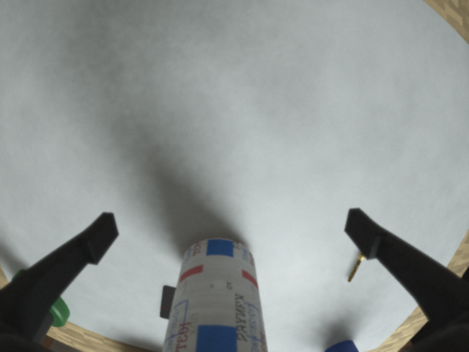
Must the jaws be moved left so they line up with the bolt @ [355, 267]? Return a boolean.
False
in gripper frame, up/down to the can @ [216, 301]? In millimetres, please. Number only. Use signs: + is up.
-37
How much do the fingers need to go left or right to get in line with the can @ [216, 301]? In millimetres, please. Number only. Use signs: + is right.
-7
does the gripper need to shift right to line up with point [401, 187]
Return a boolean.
True
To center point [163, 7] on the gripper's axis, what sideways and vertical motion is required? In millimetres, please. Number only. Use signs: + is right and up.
-39, 110
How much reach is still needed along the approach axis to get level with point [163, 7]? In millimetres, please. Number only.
46
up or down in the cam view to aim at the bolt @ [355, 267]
down
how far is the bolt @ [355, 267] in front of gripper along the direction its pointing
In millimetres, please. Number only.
47
